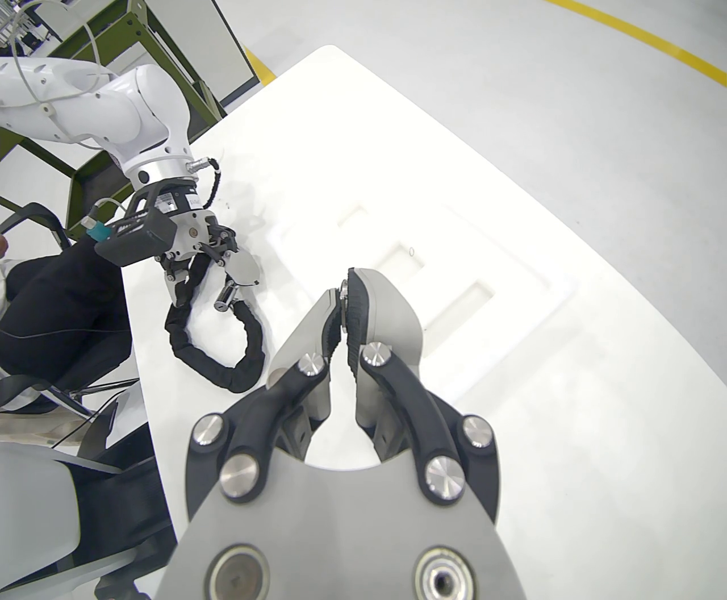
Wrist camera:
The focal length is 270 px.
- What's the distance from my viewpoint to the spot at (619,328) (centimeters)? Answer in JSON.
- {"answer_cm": 24.5}
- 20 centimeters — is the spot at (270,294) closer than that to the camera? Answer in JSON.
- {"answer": false}
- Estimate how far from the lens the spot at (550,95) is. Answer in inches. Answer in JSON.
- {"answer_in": 40.7}
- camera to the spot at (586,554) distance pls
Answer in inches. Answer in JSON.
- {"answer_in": 7.9}
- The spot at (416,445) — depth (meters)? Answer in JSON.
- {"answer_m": 0.064}
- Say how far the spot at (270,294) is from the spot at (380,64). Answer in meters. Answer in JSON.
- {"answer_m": 1.562}
